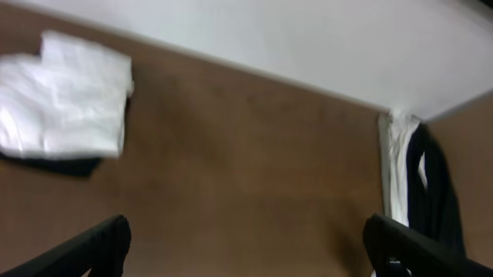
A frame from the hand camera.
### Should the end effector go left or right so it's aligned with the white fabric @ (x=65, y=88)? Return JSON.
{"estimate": "left"}

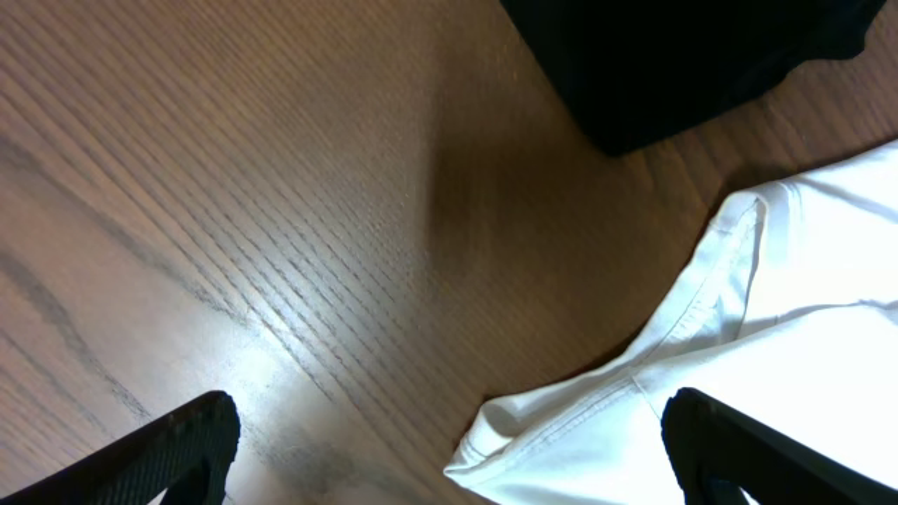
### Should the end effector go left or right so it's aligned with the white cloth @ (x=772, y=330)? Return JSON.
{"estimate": "right"}

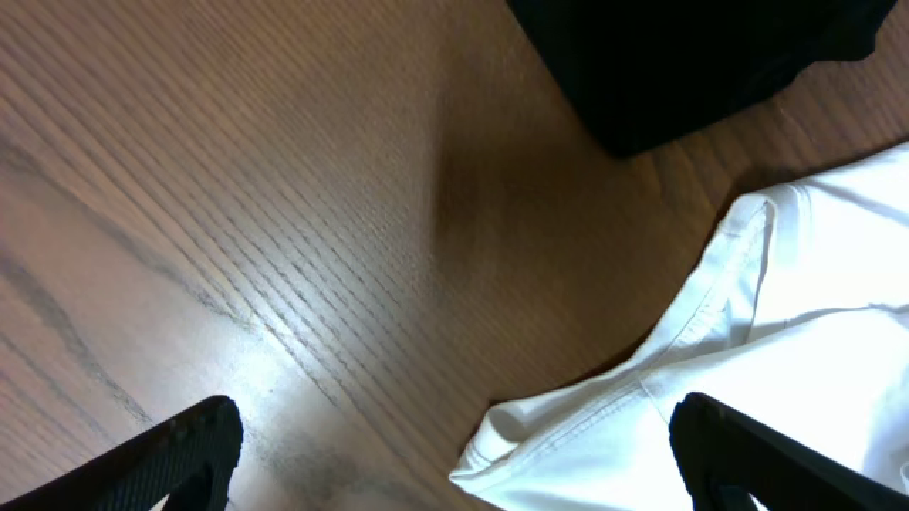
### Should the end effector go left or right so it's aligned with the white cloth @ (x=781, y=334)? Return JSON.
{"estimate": "right"}

